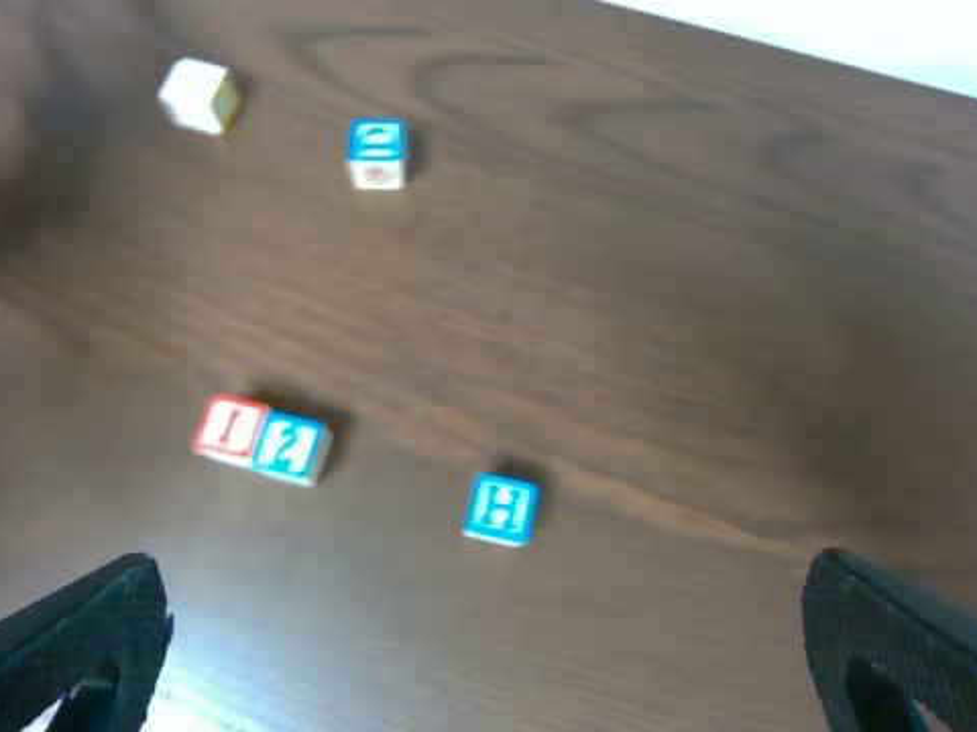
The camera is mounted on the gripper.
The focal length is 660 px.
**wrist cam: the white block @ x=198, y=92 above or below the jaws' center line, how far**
Up 5.5 cm

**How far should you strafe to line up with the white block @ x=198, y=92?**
Left 17.0 cm

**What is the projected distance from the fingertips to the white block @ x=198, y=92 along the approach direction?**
Approximately 35.7 cm

